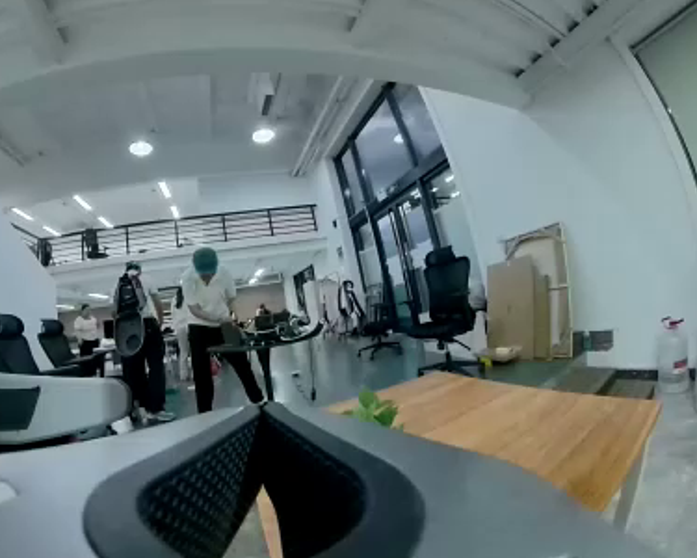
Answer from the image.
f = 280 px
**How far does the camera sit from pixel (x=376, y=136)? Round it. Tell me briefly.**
From where the picture was taken, pixel (x=376, y=136) is about 5.4 metres away.

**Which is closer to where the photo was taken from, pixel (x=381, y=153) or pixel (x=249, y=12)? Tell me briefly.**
Of pixel (x=381, y=153) and pixel (x=249, y=12), the one in front from the camera's view is pixel (x=249, y=12).

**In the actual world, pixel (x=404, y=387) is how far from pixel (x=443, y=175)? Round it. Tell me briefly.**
The direct distance between pixel (x=404, y=387) and pixel (x=443, y=175) works out to 3.7 metres.

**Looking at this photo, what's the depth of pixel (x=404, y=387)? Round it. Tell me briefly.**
The camera sees pixel (x=404, y=387) at a depth of 1.3 metres.

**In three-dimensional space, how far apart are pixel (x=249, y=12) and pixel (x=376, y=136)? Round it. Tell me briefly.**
Going straight from pixel (x=249, y=12) to pixel (x=376, y=136) covers 4.5 metres.

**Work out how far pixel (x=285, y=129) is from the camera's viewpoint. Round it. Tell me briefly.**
The camera sees pixel (x=285, y=129) at a depth of 6.0 metres.

